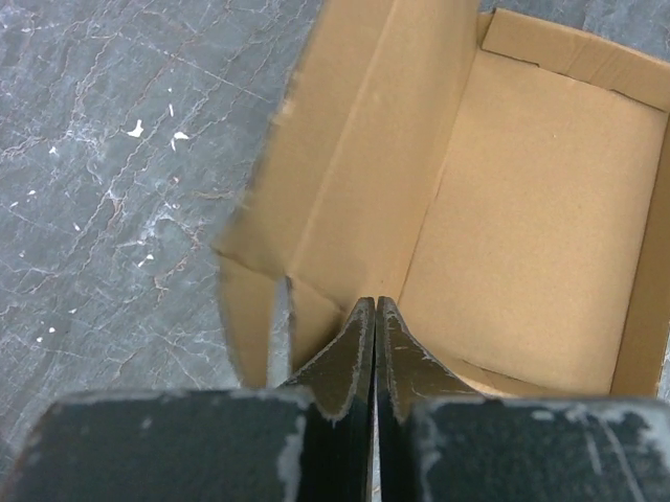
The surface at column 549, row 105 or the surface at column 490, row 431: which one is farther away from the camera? the surface at column 549, row 105
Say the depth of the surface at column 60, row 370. approximately 24.8 cm
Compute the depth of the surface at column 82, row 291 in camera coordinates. approximately 25.5 cm
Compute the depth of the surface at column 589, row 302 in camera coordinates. approximately 24.6 cm
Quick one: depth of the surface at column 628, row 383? approximately 22.8 cm
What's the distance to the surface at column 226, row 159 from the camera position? approximately 26.9 cm
